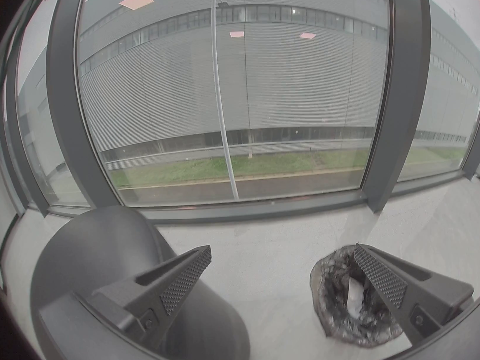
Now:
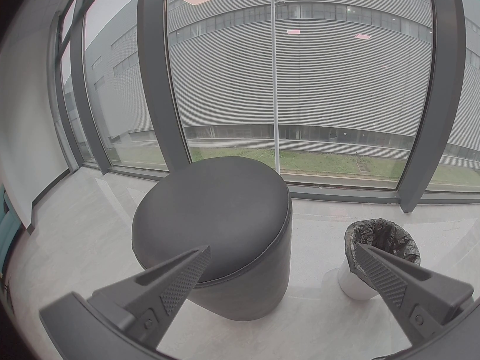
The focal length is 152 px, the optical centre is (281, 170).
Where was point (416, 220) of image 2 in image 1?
[388, 217]
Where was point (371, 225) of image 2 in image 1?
[343, 258]
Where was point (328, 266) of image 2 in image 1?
[298, 306]
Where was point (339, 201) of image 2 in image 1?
[298, 215]
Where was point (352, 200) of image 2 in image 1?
[313, 211]
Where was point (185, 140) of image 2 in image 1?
[106, 169]
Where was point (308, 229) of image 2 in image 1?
[265, 260]
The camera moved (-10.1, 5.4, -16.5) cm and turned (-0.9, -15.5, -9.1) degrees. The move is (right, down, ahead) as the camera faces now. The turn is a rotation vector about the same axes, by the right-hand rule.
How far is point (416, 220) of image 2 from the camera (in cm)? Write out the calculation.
Match in image 1: (388, 217)
Lens distortion: too large to triangulate
Depth ≈ 68.0 cm
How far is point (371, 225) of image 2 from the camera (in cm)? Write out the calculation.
Match in image 1: (343, 258)
Lens distortion: too large to triangulate
Depth ≈ 44.0 cm
